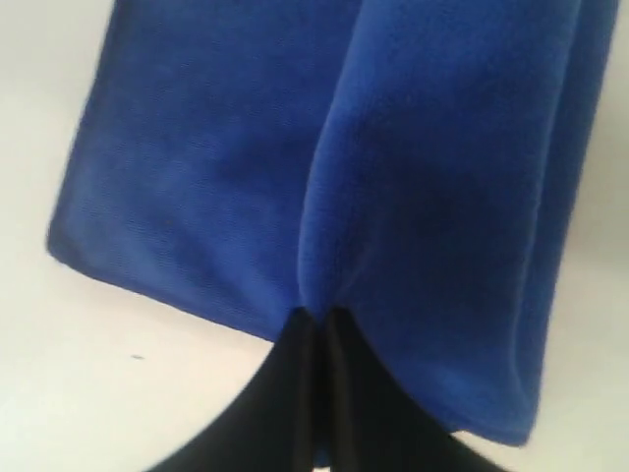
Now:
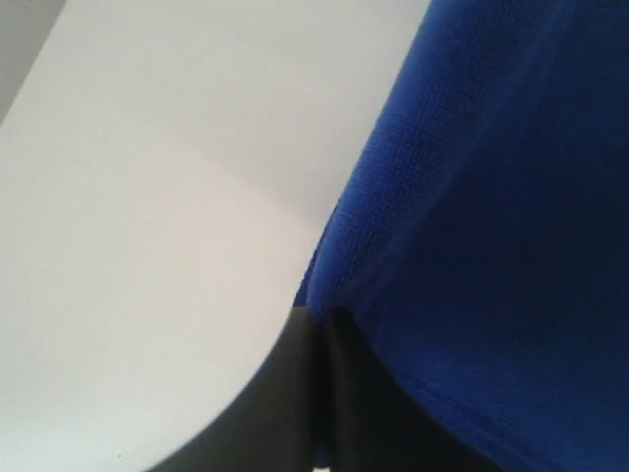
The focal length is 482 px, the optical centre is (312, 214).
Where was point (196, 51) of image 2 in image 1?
out of view
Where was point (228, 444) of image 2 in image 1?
on the gripper
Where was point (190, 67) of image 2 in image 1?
out of view
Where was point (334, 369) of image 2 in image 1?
on the gripper
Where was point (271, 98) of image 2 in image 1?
[20, 38]
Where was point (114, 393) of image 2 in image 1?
out of view
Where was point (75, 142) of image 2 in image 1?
out of view
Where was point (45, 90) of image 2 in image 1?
out of view
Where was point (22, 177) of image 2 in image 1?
out of view
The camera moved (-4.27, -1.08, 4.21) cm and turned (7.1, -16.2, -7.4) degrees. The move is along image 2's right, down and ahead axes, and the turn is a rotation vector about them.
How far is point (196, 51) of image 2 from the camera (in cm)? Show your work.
Match in image 1: out of view, so can't triangulate
Estimated depth ~ 29.7 cm
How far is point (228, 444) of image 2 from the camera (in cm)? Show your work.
Match in image 1: it moves with the camera, so can't triangulate
Estimated depth ~ 6.5 cm
